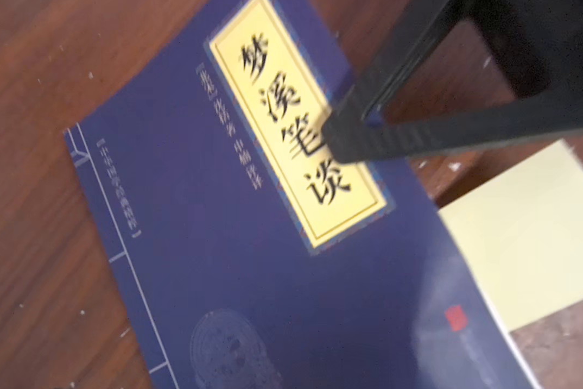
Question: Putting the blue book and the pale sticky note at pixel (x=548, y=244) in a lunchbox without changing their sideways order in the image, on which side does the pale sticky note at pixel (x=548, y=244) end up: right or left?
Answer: right

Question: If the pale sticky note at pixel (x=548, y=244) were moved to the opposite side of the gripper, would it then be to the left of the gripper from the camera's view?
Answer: yes

